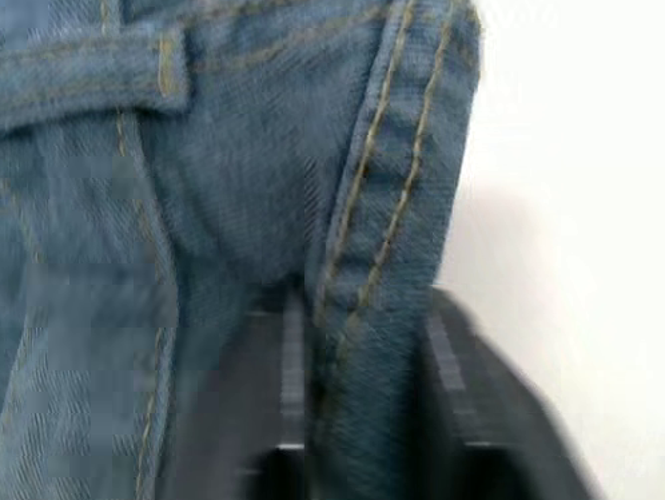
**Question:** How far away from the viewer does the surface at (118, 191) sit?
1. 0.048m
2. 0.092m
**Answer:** 2

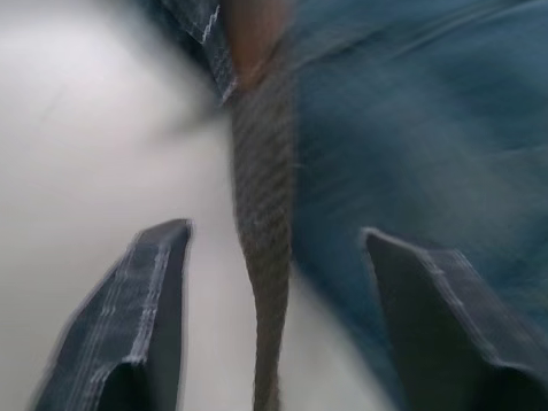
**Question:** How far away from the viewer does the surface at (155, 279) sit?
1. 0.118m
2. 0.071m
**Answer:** 2

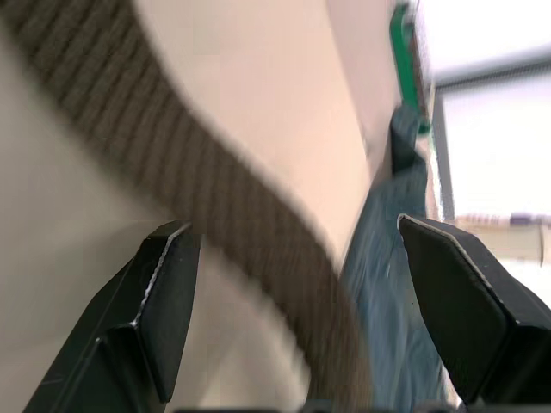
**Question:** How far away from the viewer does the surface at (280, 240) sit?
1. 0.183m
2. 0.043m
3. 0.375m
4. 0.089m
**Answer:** 4

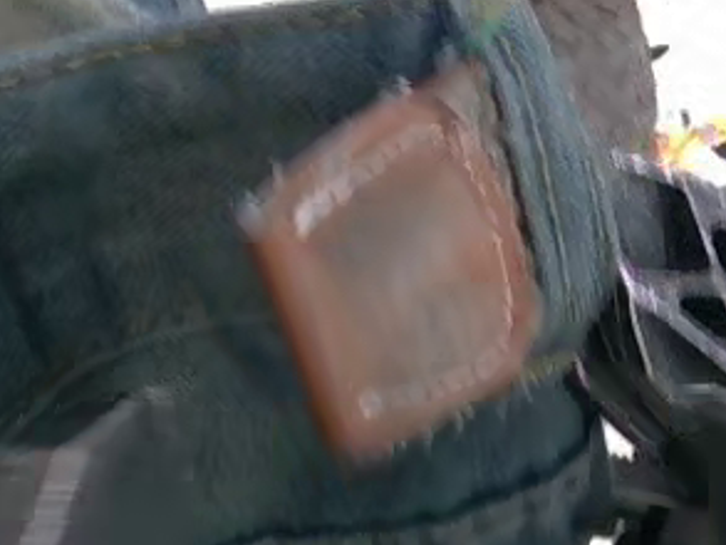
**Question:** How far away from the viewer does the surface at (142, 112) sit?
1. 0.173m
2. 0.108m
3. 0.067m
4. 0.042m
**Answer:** 2

